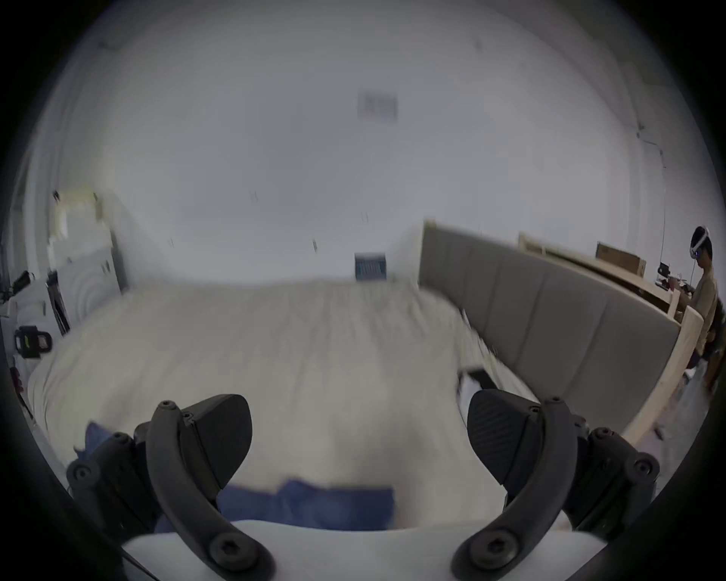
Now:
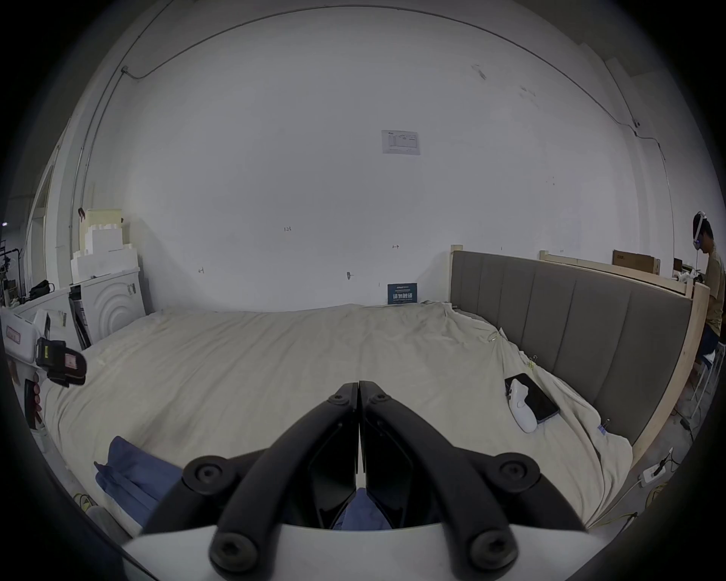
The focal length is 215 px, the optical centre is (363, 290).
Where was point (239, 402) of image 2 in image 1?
[194, 382]
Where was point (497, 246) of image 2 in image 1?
[474, 223]
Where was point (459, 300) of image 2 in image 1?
[427, 274]
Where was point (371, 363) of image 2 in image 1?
[322, 343]
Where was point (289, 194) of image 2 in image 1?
[256, 163]
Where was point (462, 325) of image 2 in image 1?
[425, 306]
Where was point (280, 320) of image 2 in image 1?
[243, 293]
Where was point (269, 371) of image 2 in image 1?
[224, 349]
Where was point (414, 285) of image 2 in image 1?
[382, 255]
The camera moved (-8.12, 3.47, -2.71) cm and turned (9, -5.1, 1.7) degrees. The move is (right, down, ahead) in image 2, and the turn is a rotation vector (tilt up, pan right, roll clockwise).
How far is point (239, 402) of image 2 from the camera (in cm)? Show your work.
Match in image 1: (194, 382)
Lens distortion: too large to triangulate
Depth: about 41.9 cm
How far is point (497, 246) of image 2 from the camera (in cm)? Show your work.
Match in image 1: (474, 223)
Lens distortion: too large to triangulate
Depth: about 120.0 cm
